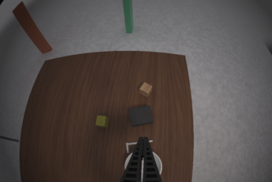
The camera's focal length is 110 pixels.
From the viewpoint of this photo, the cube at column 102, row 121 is 0.303 m away.
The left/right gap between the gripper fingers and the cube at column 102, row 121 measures 0.128 m left.
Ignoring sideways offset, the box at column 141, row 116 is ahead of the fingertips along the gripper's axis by 0.156 m.
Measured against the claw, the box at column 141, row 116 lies left.
